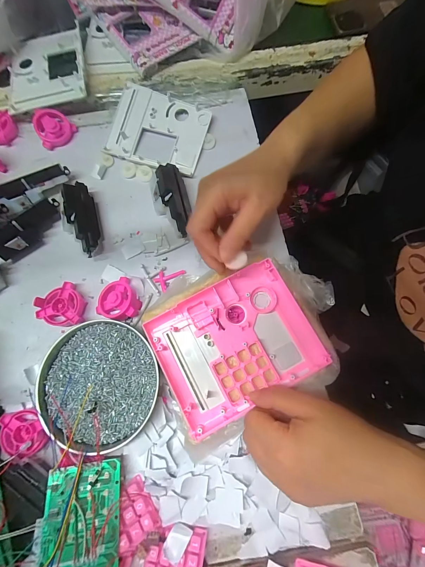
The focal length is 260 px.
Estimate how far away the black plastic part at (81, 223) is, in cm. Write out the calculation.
Endpoints: (73, 184), (91, 257)
Real size ≈ 10.1 cm
Size in pixels = √((91 - 73)² + (257 - 184)²) = 75 px
Depth = focal length · real size / size in pixels = 260 · 10.1 / 75 = 35.0 cm
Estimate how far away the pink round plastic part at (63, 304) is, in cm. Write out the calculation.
Endpoints: (32, 304), (87, 304)
Real size ≈ 6.8 cm
Size in pixels = 87 - 32 = 55 px
Depth = focal length · real size / size in pixels = 260 · 6.8 / 55 = 32.1 cm
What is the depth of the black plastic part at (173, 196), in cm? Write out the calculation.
Endpoints: (165, 164), (184, 237)
Real size ≈ 10.1 cm
Size in pixels = √((184 - 165)² + (237 - 164)²) = 75 px
Depth = focal length · real size / size in pixels = 260 · 10.1 / 75 = 35.0 cm
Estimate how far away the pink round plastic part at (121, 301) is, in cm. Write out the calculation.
Endpoints: (97, 304), (142, 304)
Real size ≈ 5.6 cm
Size in pixels = 142 - 97 = 45 px
Depth = focal length · real size / size in pixels = 260 · 5.6 / 45 = 32.4 cm
